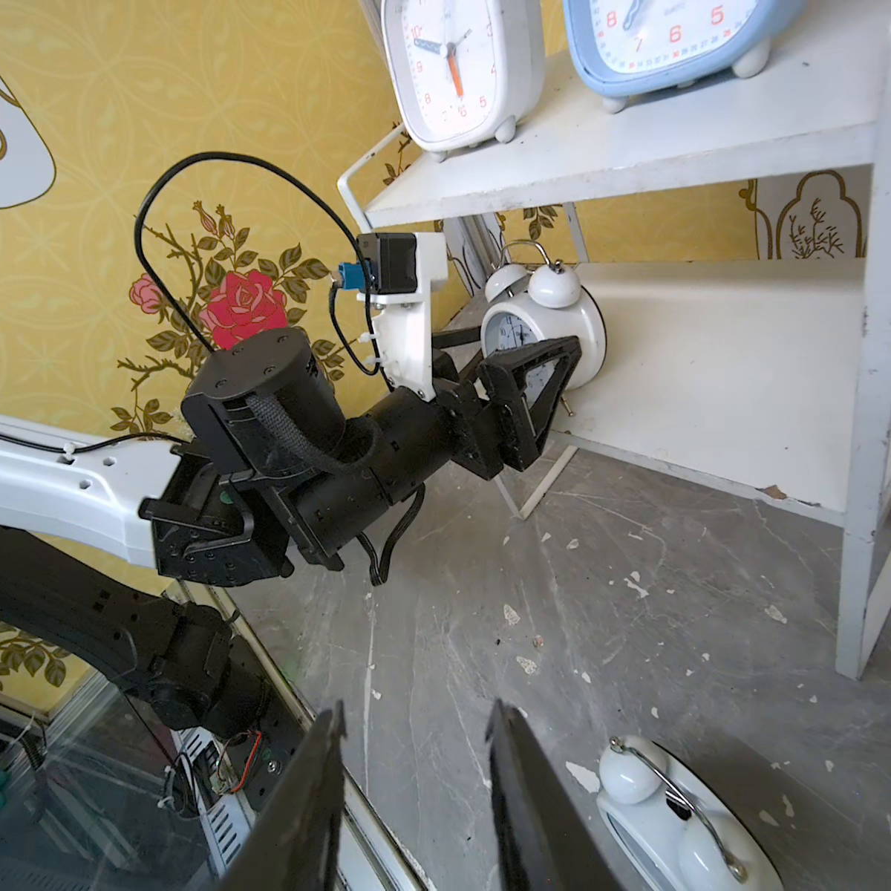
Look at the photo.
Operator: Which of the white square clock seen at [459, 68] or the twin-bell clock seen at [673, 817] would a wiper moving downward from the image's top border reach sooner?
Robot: the white square clock
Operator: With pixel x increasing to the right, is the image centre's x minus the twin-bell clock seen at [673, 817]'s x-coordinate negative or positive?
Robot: negative
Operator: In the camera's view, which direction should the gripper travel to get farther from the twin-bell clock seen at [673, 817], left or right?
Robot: left
